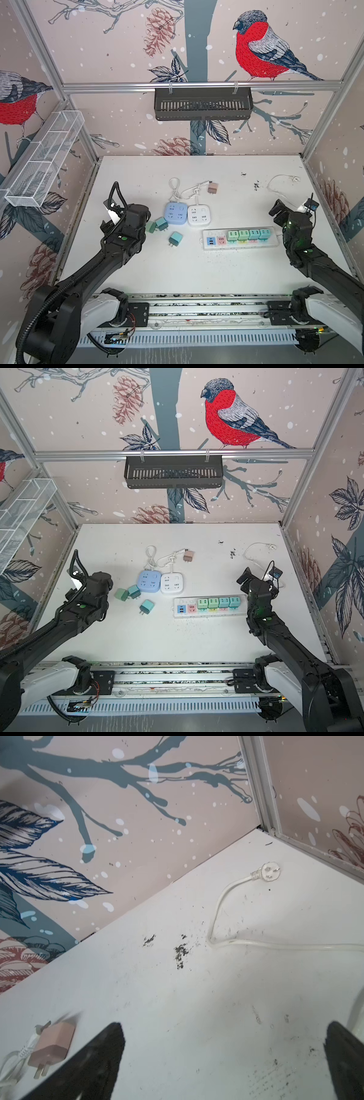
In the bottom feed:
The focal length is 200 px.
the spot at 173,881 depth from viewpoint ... 55.8 cm
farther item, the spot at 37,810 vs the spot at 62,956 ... the spot at 62,956
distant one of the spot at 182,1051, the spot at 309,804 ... the spot at 309,804
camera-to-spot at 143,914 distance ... 49.0 cm
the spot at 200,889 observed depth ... 44.0 cm
